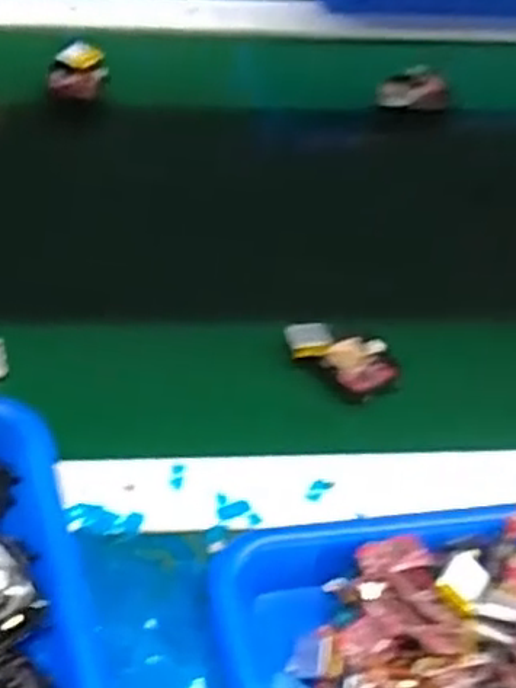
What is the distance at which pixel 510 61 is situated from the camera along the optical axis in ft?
2.667

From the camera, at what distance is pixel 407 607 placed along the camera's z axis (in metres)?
0.364

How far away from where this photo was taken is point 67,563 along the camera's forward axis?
0.351 metres

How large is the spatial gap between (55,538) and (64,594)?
0.085 ft

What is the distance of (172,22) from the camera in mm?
733

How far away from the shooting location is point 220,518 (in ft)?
1.350

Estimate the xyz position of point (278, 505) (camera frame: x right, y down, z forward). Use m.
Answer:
(0.010, 0.077, 0.422)

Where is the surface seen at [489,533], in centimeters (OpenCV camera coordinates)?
(10.0, 8.4, 40.2)

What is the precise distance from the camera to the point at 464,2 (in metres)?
0.760

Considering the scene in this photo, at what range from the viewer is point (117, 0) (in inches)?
28.09

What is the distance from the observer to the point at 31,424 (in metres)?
0.392

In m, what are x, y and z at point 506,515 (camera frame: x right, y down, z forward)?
(0.107, 0.077, 0.404)

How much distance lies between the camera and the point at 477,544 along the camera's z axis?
1.313ft
